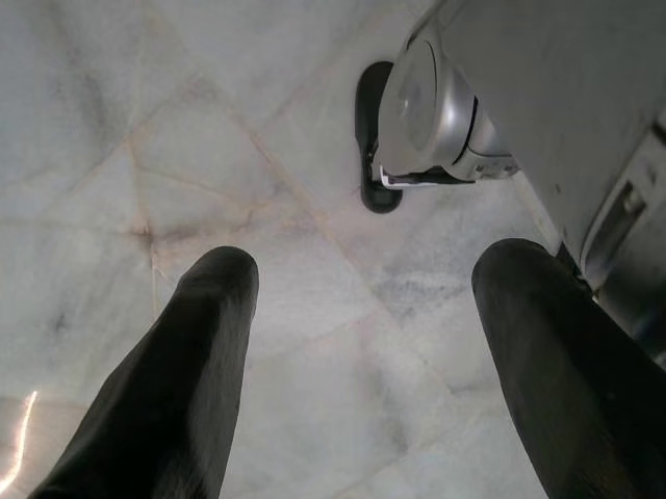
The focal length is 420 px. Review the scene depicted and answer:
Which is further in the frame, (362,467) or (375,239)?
(362,467)

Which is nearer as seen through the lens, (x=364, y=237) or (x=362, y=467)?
(x=364, y=237)

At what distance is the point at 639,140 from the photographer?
8.1 centimetres

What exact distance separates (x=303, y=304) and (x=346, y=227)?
0.129 m

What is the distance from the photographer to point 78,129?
55.0 cm

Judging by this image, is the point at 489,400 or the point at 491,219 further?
the point at 489,400

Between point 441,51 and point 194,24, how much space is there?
16.64 inches

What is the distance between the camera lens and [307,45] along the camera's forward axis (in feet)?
1.677

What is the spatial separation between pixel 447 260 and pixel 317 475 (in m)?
0.416

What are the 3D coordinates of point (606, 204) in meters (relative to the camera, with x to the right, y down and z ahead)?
(0.059, -0.010, 0.092)

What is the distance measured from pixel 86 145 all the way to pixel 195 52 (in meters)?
0.193

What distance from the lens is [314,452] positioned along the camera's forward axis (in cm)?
67.6

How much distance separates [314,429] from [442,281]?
312mm

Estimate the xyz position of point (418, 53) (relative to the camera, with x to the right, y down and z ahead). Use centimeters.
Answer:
(4.5, -10.7, 22.7)

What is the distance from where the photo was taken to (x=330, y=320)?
0.615m

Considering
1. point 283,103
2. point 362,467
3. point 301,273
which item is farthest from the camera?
point 362,467

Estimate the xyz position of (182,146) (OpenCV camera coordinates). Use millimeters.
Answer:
(-201, -137, 552)

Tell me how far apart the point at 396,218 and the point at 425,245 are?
55 mm

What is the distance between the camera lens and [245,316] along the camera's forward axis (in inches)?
3.64

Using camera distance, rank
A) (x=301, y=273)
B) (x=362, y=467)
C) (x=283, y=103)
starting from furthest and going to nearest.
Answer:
1. (x=362, y=467)
2. (x=301, y=273)
3. (x=283, y=103)

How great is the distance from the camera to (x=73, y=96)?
0.538m

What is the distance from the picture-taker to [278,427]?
66.6cm

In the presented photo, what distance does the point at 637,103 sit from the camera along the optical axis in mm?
81
